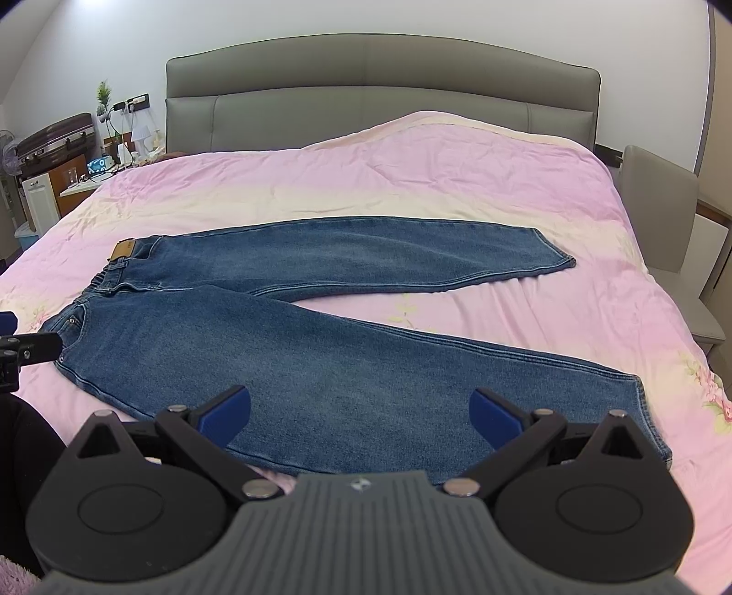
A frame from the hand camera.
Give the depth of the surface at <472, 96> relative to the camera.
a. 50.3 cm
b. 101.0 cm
b. 101.0 cm
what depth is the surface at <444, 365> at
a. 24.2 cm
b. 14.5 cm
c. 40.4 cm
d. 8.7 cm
c. 40.4 cm
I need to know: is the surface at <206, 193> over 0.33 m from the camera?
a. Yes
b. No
a. Yes
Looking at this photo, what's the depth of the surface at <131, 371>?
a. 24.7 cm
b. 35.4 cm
b. 35.4 cm
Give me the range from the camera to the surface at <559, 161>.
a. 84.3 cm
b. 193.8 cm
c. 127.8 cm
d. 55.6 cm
a. 84.3 cm
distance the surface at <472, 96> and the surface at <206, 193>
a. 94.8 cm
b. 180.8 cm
a. 94.8 cm
